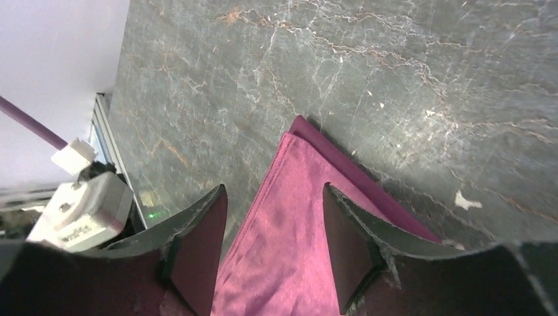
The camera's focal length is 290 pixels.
Looking at the spot at (x=99, y=79) and the spot at (x=267, y=200), the one further back is the spot at (x=99, y=79).
Between the spot at (x=365, y=79) and the napkin at pixel (x=283, y=244), the one more in the foreground is the spot at (x=365, y=79).
The spot at (x=299, y=263) has a depth from the camera of 21.1 cm.
Seen from the camera, the spot at (x=534, y=176) lies at a depth of 11.7 cm.
Of the spot at (x=216, y=82) and the spot at (x=18, y=48), the camera is closer to the spot at (x=216, y=82).
